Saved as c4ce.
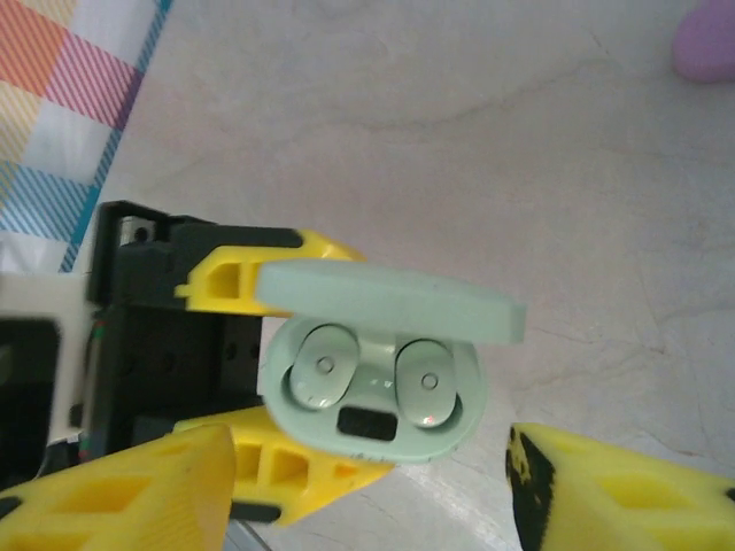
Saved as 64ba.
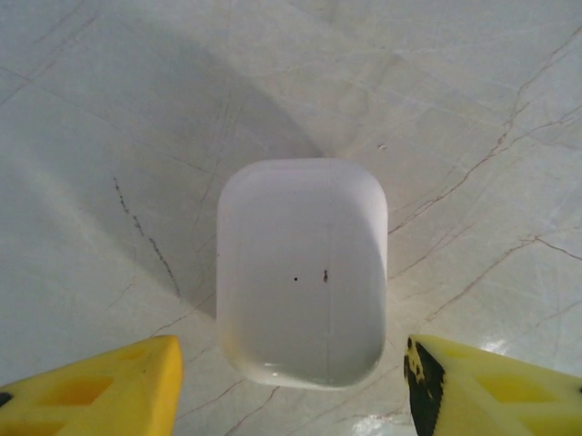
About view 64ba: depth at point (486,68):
0.10 m.
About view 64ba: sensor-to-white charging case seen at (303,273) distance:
0.07 m.
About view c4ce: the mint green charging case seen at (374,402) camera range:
0.11 m.
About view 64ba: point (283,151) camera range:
0.11 m.
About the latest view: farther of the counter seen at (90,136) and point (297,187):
The counter seen at (90,136).
